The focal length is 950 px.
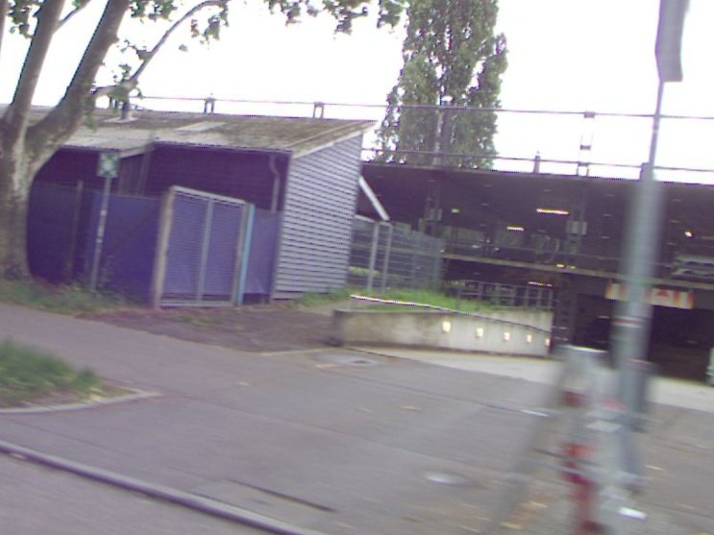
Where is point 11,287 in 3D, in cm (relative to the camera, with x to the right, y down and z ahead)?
(-626, 36, 1644)

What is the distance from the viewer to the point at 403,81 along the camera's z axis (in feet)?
225

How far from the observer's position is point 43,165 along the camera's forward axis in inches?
720

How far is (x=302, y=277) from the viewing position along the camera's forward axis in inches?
910

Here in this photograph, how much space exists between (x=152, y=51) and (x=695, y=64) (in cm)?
1723

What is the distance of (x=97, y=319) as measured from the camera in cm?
1514

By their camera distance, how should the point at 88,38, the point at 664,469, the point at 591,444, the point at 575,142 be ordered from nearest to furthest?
the point at 591,444 < the point at 664,469 < the point at 88,38 < the point at 575,142

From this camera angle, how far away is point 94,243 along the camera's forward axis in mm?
17869

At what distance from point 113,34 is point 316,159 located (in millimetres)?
5980

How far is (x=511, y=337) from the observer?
91.7ft

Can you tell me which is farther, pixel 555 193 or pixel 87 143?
pixel 555 193

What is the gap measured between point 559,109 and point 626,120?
2.11 meters

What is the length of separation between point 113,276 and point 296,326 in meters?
3.61

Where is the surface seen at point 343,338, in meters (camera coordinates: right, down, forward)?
(-0.27, 1.16, 16.38)

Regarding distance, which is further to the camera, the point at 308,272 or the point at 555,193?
the point at 555,193

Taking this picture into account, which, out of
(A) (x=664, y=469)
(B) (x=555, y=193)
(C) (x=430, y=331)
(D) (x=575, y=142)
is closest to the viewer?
(A) (x=664, y=469)

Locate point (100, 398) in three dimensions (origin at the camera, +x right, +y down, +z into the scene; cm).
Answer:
(-243, 120, 875)

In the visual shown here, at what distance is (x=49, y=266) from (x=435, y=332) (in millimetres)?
8379

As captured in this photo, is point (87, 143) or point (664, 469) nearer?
point (664, 469)

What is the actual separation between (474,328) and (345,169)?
4.99 metres

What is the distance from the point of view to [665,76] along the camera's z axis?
657 cm

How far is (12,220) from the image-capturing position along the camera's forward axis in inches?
682

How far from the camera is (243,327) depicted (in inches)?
658
